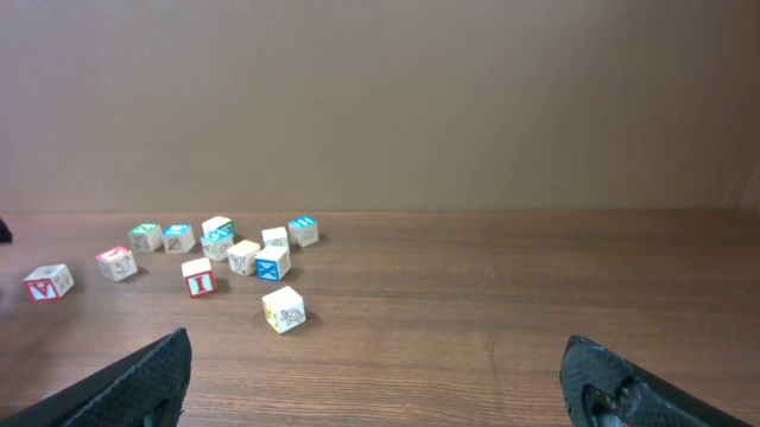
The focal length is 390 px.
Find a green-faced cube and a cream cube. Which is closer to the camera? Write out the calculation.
Green-faced cube: pixel (146, 241), depth ~ 53.2 cm
Cream cube: pixel (241, 254), depth ~ 46.6 cm
Depths: 46.6 < 53.2
Answer: cream cube
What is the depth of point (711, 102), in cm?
55.2
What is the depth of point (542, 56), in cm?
53.8
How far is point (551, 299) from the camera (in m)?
0.410
